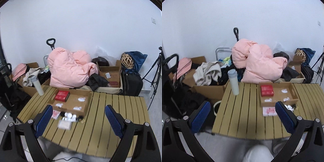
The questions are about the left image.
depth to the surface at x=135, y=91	30 inches
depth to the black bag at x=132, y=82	29 inches
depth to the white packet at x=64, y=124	17 inches
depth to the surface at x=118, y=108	21 inches
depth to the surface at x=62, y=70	28 inches
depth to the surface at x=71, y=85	29 inches
